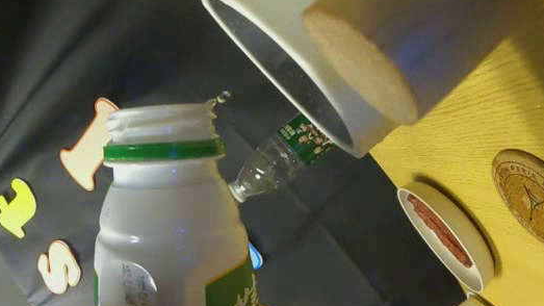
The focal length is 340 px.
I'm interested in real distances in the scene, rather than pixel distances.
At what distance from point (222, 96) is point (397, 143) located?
1.759ft

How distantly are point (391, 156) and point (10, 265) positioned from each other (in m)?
1.497

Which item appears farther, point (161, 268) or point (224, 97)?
point (224, 97)

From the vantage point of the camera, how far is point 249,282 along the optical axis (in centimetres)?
10.0

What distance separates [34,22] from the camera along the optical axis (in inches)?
27.14

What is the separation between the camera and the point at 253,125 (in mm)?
801

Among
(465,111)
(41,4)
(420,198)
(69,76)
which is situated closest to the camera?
(465,111)

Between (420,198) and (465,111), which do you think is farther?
(420,198)

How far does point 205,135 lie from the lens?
0.099 metres

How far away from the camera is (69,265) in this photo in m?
0.961

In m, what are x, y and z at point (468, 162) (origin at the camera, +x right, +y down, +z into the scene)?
(0.162, 0.006, 0.245)

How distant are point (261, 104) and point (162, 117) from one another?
714 mm

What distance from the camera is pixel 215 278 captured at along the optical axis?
3.52 inches

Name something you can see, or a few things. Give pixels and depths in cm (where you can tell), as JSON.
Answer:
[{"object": "round cork coaster", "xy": [536, 197]}, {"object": "green label", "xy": [304, 142], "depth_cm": 38.1}, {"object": "white plastic bottle", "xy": [177, 275], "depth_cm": 8.4}]

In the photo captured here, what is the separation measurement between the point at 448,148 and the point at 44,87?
1086 mm

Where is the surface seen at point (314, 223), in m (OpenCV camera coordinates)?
(0.100, 0.175, 0.744)

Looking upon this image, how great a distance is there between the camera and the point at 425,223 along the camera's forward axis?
417 millimetres

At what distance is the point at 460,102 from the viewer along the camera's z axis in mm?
196
